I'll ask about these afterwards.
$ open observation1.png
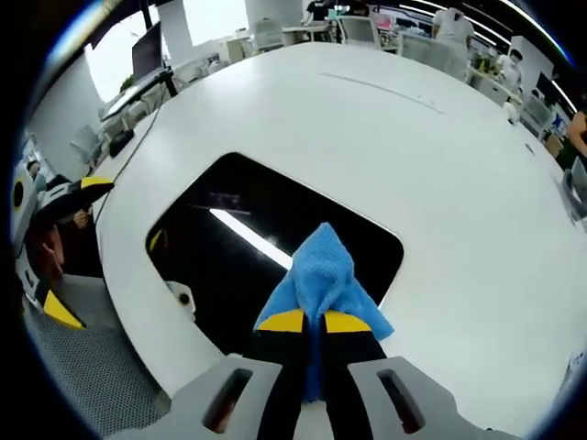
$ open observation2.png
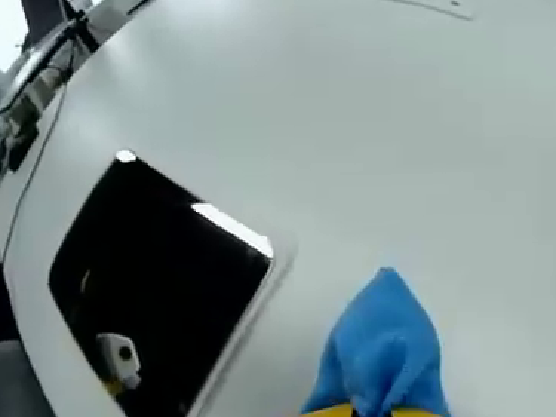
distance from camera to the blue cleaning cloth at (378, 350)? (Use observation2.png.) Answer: 9.7 cm
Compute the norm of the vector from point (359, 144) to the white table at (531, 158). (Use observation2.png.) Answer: 12.6 cm
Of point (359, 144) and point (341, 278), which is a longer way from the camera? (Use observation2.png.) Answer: point (359, 144)
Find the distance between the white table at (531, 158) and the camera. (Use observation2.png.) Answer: 16.7 cm
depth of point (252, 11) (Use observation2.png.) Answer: 38.4 cm
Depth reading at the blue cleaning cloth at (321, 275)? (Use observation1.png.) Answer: 11.2 cm
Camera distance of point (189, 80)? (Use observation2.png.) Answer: 32.8 cm
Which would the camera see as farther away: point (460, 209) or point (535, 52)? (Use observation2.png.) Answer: point (535, 52)
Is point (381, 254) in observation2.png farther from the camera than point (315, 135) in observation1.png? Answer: nope
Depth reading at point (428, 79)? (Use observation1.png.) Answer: 40.2 cm
